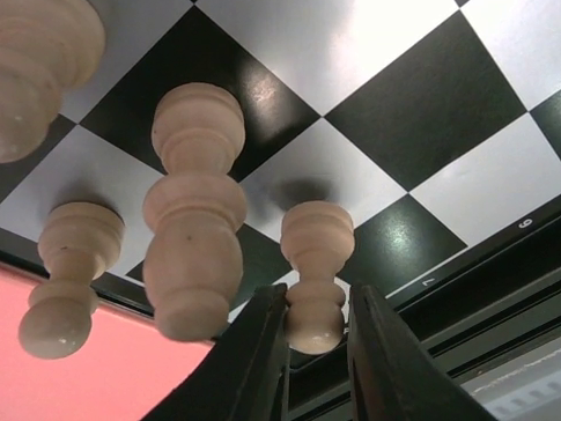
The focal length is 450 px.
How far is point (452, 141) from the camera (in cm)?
9.8
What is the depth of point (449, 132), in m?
0.10
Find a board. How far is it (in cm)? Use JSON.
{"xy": [414, 101], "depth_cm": 9.0}
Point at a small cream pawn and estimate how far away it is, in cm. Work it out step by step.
Position in the image: (317, 245)
Edge pixels: (316, 201), (316, 354)
Span in the image = 354 - 201 = 153 px
Actual span: about 3.1 cm
Depth = focal length * actual span / span in the image = 450 * 3.1 / 153 = 9.1 cm
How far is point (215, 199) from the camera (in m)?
0.06
